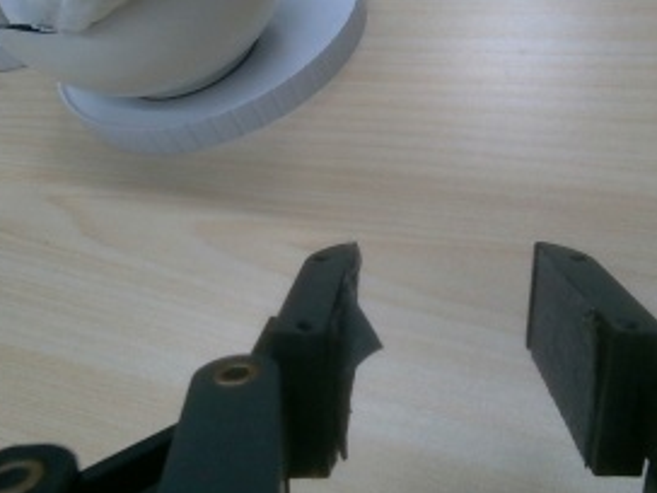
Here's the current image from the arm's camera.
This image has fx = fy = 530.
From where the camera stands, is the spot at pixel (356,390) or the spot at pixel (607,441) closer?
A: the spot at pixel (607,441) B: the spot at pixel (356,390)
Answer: A: the spot at pixel (607,441)
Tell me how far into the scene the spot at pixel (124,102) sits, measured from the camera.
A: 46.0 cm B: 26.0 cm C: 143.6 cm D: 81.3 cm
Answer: B: 26.0 cm
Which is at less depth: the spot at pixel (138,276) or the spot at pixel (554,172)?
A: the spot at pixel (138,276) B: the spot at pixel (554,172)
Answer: B: the spot at pixel (554,172)
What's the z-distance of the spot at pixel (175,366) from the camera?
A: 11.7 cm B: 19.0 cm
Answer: B: 19.0 cm
